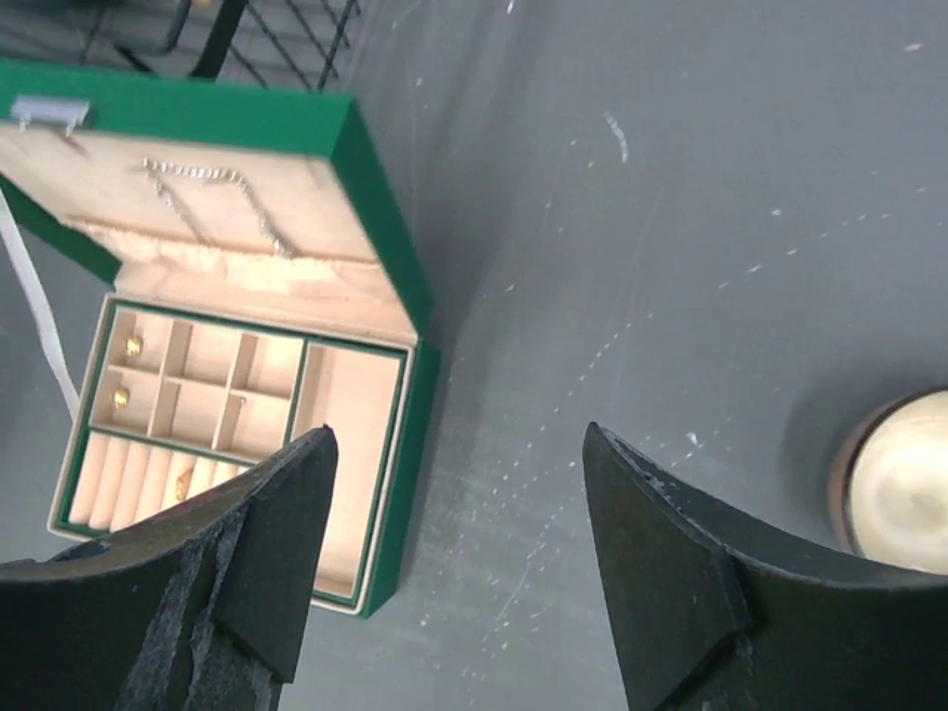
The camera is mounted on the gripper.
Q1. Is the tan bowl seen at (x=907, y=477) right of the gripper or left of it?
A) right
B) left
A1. A) right

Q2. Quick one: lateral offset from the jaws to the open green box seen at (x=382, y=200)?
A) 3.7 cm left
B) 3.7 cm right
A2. A) 3.7 cm left

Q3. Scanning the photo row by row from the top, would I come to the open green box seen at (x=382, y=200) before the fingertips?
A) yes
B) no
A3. A) yes

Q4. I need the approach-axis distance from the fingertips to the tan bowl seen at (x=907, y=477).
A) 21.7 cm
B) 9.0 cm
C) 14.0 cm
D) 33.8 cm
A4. B) 9.0 cm

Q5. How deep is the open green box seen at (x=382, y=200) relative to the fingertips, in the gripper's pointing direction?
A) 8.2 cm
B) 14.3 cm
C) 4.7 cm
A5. B) 14.3 cm

